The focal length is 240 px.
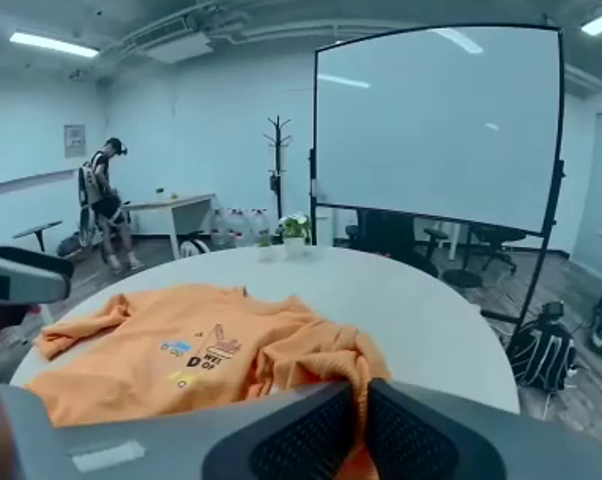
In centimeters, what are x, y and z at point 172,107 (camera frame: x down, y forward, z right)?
(-208.1, 355.2, -210.8)

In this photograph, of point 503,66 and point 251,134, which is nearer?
point 503,66

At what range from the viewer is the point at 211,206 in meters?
3.703

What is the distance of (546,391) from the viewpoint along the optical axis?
2.189 ft

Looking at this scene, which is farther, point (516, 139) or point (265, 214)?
point (265, 214)

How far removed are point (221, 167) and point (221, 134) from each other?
1.546 feet

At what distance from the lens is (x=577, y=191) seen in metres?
1.989

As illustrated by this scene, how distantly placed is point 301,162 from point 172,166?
2.152m

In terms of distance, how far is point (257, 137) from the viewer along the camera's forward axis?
3248mm

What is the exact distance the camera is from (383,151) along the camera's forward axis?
107.0 cm

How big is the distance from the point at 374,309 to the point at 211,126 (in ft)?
12.336

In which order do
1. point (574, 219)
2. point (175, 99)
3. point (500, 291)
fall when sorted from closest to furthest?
point (500, 291), point (574, 219), point (175, 99)

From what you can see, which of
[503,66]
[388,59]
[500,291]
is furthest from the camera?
[500,291]

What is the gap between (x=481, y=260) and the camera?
2.407 meters

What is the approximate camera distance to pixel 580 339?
91.1cm

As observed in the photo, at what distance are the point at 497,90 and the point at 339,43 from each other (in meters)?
0.823

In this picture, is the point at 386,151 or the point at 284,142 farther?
the point at 284,142

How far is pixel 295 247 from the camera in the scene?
80.2 centimetres

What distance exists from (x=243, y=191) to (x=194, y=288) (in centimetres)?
309.9

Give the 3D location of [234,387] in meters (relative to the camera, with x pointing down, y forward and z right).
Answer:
(0.181, 0.272, -0.092)

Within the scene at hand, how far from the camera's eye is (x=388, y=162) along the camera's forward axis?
106.6cm

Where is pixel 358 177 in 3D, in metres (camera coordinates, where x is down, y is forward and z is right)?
(-0.329, 1.191, 0.285)

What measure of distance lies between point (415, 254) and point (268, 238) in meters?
1.223
